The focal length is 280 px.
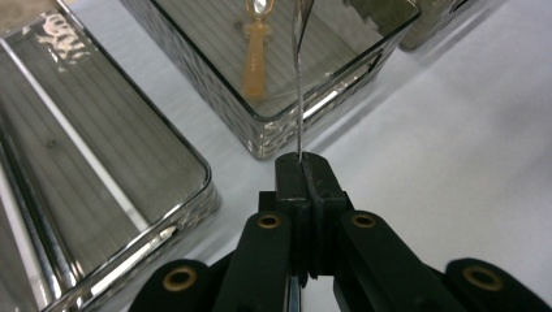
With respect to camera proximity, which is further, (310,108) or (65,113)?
(65,113)

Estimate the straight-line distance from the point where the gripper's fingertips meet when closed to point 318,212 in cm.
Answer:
3.6

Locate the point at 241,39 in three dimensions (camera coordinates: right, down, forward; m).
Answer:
(-0.034, -0.115, 0.277)

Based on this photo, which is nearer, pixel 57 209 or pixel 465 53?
pixel 57 209

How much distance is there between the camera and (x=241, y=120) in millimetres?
194

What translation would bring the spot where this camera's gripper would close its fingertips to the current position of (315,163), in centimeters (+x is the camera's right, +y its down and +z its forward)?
(0.5, -0.5, -1.2)

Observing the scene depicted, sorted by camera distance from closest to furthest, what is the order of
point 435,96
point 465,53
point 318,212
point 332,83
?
point 318,212 < point 332,83 < point 435,96 < point 465,53

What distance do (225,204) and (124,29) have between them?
7.97 inches

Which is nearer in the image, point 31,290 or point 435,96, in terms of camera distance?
point 31,290

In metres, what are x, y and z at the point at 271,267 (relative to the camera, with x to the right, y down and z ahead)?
(-0.001, 0.022, 0.056)

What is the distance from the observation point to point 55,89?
24.4 cm

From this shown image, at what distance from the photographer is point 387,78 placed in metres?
0.275

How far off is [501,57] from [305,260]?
34.0 cm

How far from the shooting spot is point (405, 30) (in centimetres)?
20.3

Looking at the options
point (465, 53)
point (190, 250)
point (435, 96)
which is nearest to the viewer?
point (190, 250)

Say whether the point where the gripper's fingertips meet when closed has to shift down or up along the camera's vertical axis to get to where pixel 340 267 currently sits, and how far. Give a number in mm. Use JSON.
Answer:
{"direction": "down", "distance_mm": 22}

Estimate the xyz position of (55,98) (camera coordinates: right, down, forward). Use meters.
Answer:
(-0.190, -0.050, 0.241)

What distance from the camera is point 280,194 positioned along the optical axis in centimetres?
8.2

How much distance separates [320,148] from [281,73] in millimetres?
82

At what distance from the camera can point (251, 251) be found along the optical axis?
0.197ft

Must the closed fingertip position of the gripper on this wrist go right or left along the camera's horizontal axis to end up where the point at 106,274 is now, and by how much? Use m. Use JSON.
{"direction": "left", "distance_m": 0.098}

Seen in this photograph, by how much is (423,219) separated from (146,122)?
0.800 ft

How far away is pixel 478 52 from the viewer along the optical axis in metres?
0.294

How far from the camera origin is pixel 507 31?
1.010 feet

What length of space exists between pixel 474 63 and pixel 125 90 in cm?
34.2

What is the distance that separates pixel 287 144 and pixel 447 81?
17.8cm

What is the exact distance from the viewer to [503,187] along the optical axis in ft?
0.797
